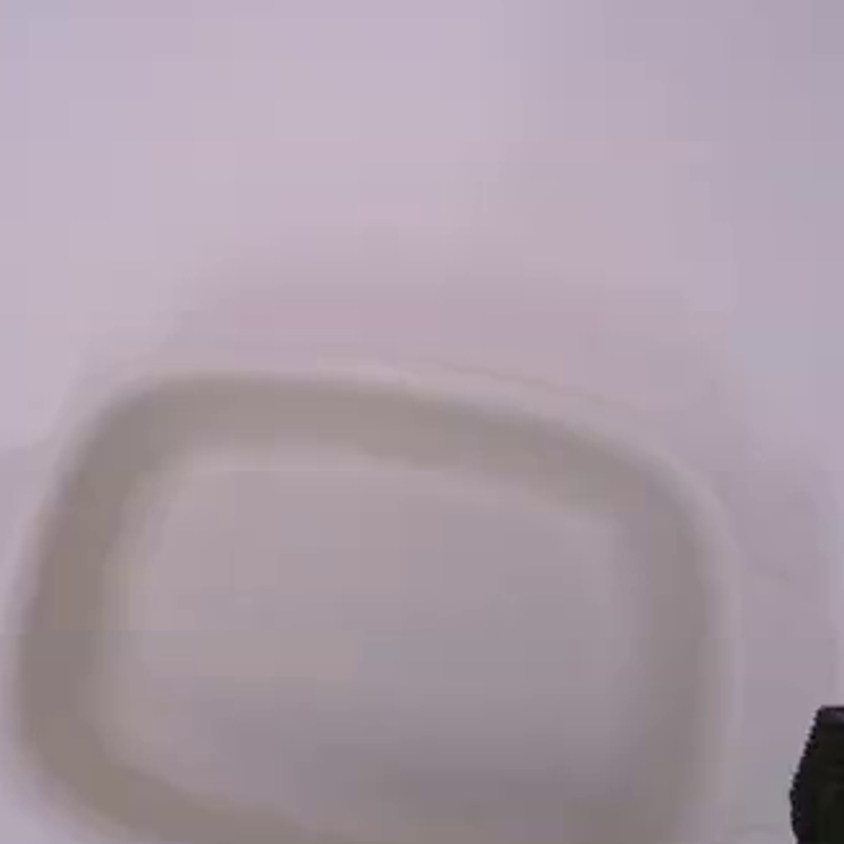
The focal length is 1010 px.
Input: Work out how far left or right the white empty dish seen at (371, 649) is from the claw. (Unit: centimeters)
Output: 1.4cm right
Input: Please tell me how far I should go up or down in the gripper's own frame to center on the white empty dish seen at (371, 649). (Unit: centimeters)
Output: 12.2cm down
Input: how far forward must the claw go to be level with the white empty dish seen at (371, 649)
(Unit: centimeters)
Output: Roughly 16.4cm
